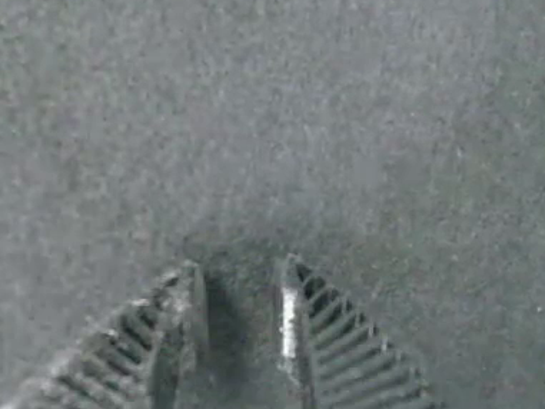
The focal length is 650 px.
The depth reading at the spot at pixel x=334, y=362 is 0.098 m.
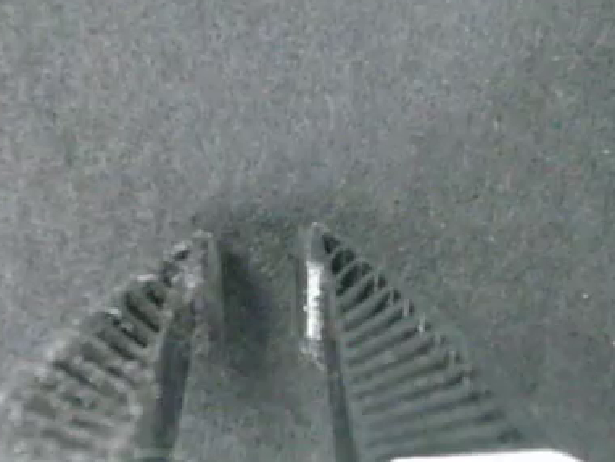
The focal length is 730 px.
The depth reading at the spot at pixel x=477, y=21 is 0.128 m.
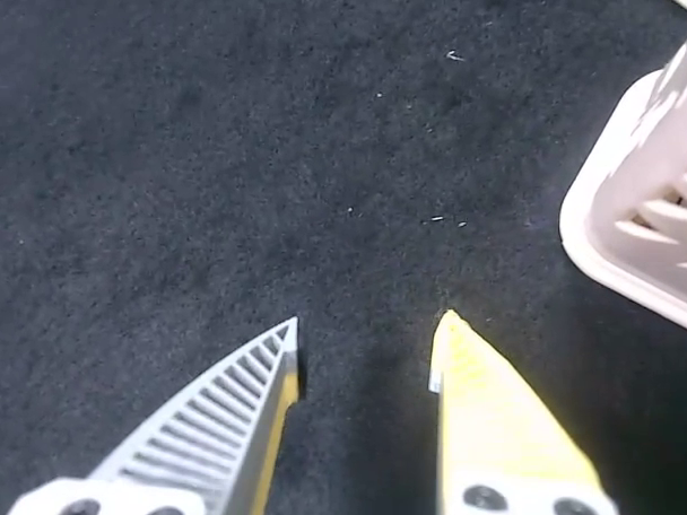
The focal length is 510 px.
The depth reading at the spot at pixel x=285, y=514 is 0.142 m.
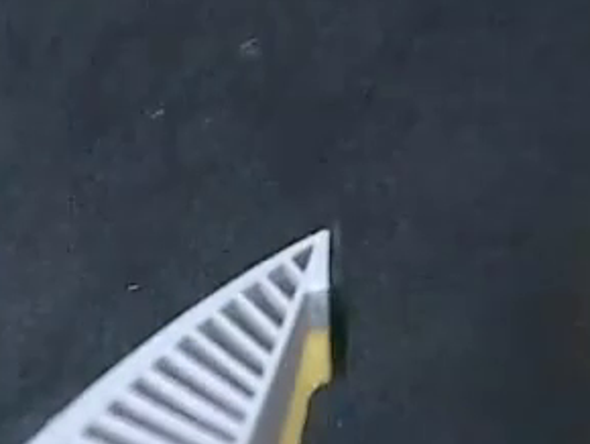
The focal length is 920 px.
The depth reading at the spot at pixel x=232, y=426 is 0.097 m.
